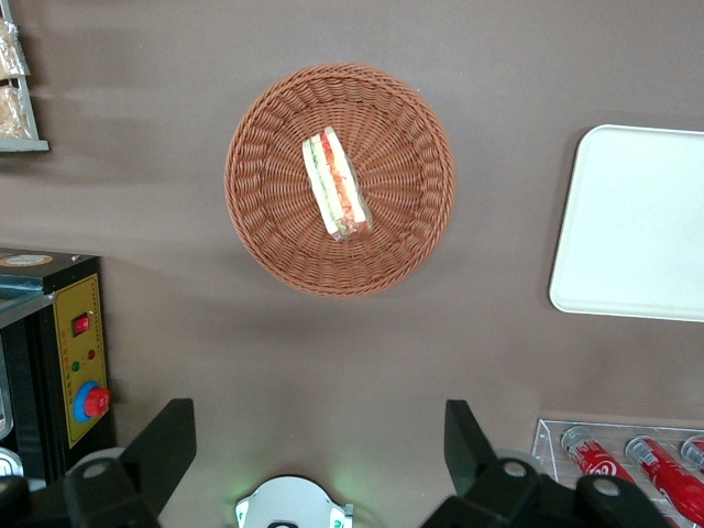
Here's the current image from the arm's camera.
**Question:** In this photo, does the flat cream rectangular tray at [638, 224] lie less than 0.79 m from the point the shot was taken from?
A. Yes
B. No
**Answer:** A

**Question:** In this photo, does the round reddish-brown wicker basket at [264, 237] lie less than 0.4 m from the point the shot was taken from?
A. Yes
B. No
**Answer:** B

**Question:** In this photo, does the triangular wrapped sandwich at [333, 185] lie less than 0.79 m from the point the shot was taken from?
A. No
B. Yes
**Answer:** B

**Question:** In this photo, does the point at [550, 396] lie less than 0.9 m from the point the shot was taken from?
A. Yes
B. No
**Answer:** A

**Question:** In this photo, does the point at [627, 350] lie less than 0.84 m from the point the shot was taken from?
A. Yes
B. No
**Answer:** A

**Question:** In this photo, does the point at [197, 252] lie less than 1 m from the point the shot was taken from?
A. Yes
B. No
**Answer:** A

